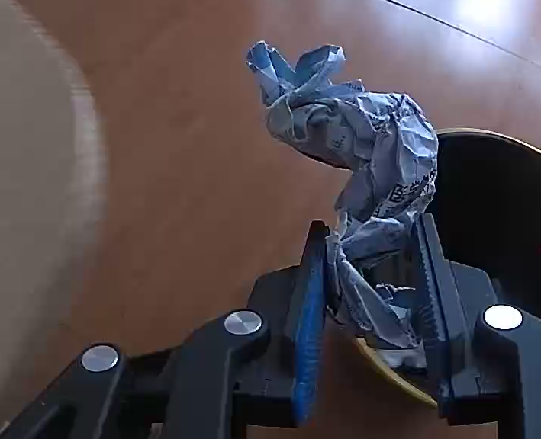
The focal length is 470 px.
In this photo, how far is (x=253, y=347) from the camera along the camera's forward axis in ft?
0.258

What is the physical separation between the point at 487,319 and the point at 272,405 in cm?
3.9

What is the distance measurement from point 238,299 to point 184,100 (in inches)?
12.81

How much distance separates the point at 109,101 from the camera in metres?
0.714

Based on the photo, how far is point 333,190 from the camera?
25.09 inches

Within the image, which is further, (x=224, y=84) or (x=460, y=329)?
(x=224, y=84)

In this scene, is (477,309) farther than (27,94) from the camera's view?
No

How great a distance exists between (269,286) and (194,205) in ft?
1.791

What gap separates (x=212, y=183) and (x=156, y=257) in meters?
0.131

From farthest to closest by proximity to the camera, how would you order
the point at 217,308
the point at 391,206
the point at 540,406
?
1. the point at 217,308
2. the point at 391,206
3. the point at 540,406

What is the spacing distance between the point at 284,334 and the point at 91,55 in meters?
0.813

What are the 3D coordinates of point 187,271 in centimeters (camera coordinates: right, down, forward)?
(-10.7, 6.9, 59.2)

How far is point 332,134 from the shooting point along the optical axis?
0.128 meters

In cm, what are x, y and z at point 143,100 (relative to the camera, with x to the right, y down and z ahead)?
(-20.7, -17.9, 71.2)

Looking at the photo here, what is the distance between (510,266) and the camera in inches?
18.06

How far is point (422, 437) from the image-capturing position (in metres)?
0.489

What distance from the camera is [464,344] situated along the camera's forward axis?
0.243 ft

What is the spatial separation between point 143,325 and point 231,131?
307 millimetres

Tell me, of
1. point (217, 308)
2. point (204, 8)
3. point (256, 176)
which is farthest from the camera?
point (204, 8)

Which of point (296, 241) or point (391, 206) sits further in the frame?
point (296, 241)

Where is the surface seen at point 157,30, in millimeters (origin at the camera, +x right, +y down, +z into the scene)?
(-217, -330, 786)

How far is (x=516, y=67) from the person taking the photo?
2.421ft

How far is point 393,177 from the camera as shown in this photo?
11.4cm
